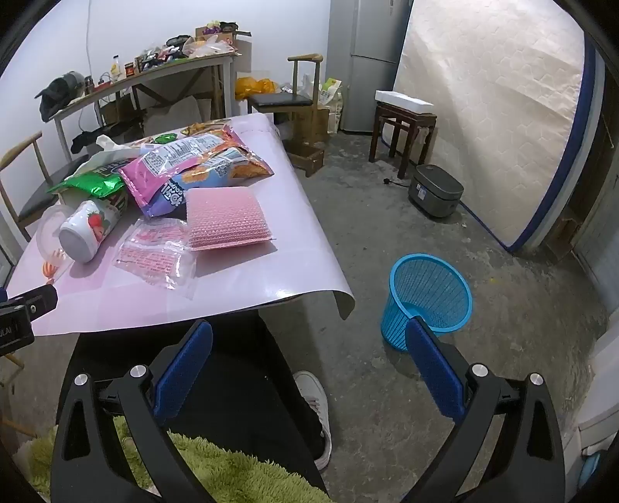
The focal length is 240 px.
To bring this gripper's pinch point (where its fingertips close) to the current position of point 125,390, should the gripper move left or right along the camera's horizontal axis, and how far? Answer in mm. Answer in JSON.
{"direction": "left", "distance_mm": 58}

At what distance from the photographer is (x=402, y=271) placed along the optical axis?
65.6 centimetres

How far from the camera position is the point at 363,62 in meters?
1.461

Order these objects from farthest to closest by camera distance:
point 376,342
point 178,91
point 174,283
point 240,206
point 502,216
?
point 178,91, point 502,216, point 376,342, point 240,206, point 174,283

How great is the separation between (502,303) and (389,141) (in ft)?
5.076

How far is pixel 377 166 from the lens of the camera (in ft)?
5.004

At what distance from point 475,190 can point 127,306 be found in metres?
1.620

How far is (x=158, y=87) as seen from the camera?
4.537 feet

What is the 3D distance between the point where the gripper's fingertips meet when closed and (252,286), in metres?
0.098

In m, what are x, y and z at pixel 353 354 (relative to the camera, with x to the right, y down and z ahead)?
(0.136, 0.297, 0.658)

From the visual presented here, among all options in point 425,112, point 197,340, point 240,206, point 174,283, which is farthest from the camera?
point 425,112

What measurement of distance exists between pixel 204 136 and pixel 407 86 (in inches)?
72.38

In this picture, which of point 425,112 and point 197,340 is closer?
point 197,340

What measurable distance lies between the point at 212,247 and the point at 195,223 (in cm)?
3.1

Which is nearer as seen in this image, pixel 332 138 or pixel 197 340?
pixel 197 340

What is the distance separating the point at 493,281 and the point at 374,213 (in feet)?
2.281

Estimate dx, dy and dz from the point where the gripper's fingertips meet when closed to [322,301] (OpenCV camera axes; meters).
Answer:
(0.049, 0.119, 0.655)

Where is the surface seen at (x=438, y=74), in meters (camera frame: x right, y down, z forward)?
(0.899, -1.239, 1.104)

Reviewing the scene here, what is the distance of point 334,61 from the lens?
66.26 inches

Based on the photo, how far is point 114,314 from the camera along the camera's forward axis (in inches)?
6.94

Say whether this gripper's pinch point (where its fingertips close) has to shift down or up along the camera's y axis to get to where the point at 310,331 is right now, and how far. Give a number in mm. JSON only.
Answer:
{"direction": "down", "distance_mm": 198}

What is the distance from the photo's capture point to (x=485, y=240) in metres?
1.074

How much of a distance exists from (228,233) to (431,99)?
175.6 cm

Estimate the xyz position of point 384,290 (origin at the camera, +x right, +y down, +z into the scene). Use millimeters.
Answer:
(277, 128, 825)

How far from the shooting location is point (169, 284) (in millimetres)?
208

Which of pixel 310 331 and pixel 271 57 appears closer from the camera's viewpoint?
pixel 310 331

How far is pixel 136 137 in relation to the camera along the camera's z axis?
1119 mm
